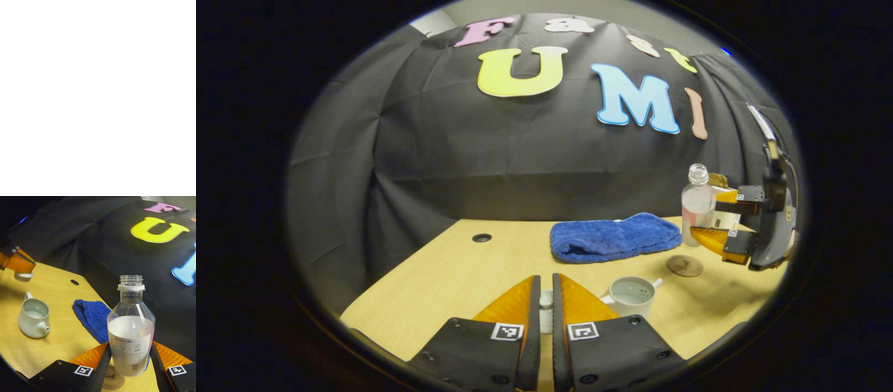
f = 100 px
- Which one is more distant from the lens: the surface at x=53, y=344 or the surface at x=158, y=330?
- The surface at x=158, y=330
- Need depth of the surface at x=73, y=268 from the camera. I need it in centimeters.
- 92.0 cm
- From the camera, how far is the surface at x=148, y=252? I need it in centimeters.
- 47.3 cm
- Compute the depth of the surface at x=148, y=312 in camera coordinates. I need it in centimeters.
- 9.7 cm
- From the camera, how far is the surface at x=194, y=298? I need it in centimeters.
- 28.4 cm
